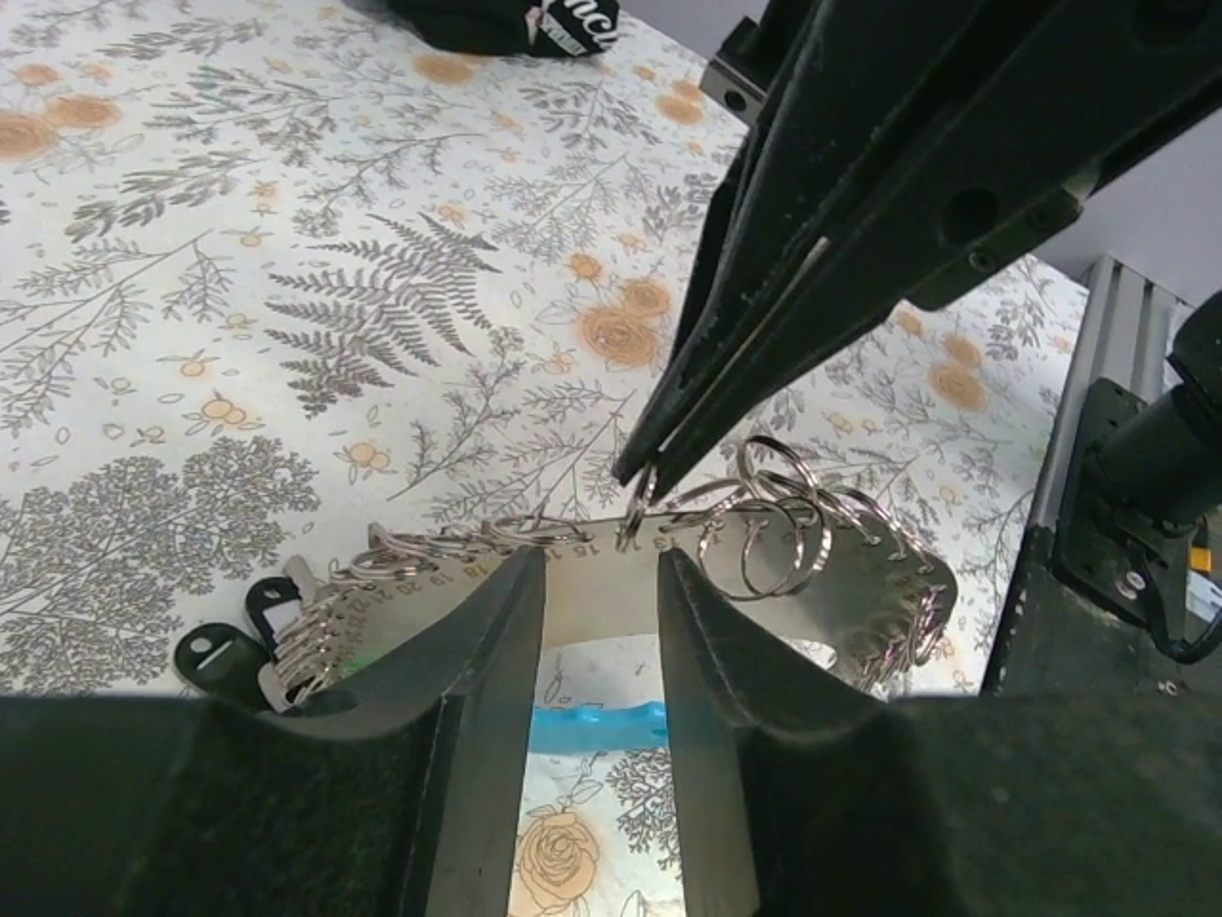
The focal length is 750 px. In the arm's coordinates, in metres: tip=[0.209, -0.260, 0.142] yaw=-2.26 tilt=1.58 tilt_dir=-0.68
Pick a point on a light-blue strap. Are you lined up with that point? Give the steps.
Light-blue strap: at (579, 730)
Spot straight below the gripper: (489, 770)
Gap right in the picture: about 0.024 m
Gap up in the picture: about 0.006 m
Picture right, in the arm's axes = (cos(yaw), sin(yaw)) = (cos(-2.26), sin(-2.26)) = (-0.636, -0.772)
Picture up, in the arm's axes = (-sin(yaw), cos(yaw)) = (0.772, -0.636)
Move = gap right * picture right + gap up * picture up = 0.024 * (-0.636, -0.772) + 0.006 * (0.772, -0.636) = (-0.011, -0.022) m
New position = tip + move = (0.209, -0.260) + (-0.011, -0.022) = (0.198, -0.282) m
Length of the move = sqrt((-0.011)^2 + (-0.022)^2) = 0.025 m
Lined up (within 0.02 m)? 0.025 >= 0.02, so no
